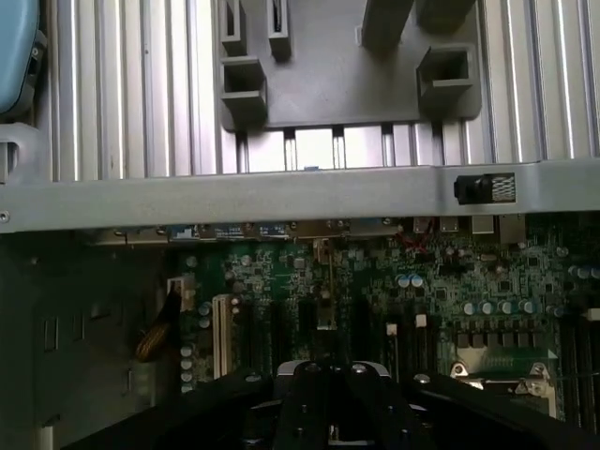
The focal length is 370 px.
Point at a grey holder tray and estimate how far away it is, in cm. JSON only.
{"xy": [298, 67], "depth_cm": 30.0}
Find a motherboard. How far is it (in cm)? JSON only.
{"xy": [488, 305], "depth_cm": 25.9}
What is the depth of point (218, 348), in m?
0.27
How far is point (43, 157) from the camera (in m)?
0.17
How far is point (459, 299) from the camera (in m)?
0.27
